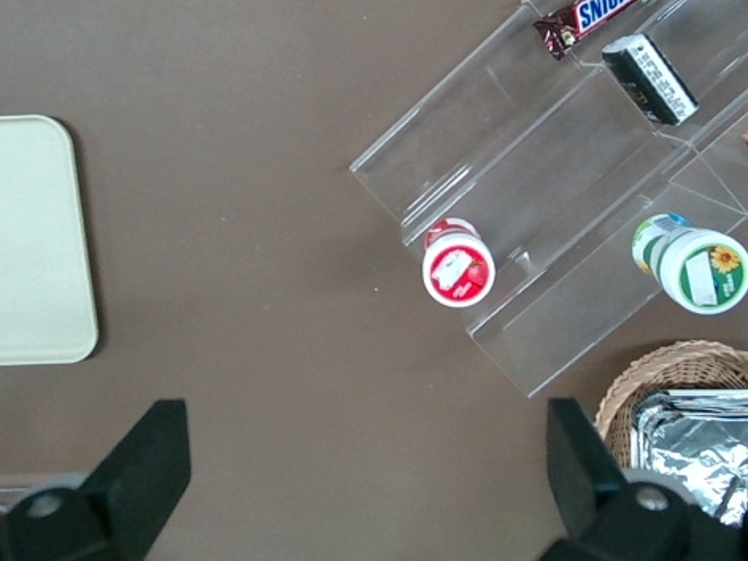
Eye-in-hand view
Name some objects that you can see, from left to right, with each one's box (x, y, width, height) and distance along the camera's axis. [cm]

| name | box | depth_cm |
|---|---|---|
| white red lidded container | [422, 218, 73, 90] | 44.7 |
| chocolate bar | [602, 35, 95, 91] | 43.8 |

